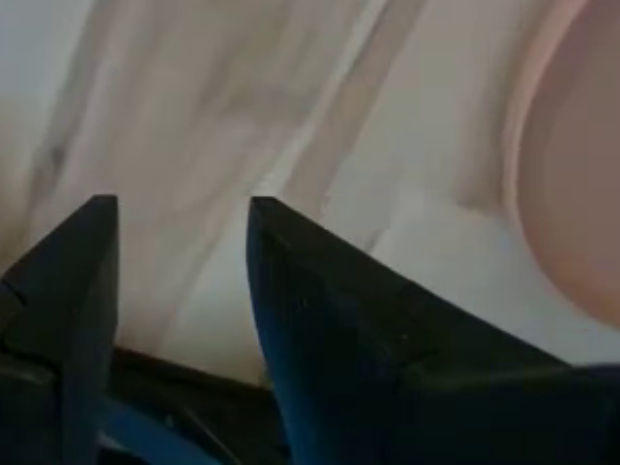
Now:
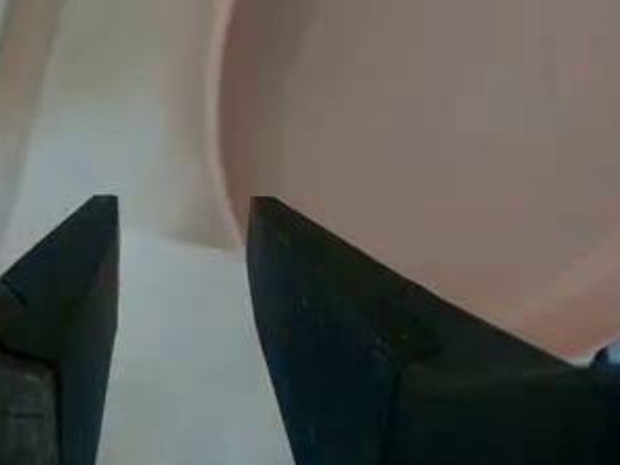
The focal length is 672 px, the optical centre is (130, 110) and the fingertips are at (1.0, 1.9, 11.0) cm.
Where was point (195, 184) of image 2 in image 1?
[486, 166]
